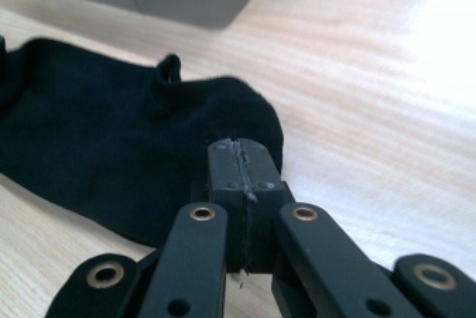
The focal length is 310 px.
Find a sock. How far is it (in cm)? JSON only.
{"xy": [102, 149], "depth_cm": 16.8}
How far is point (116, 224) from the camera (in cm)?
13.7
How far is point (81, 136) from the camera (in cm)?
17.8
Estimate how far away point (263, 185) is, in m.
0.081
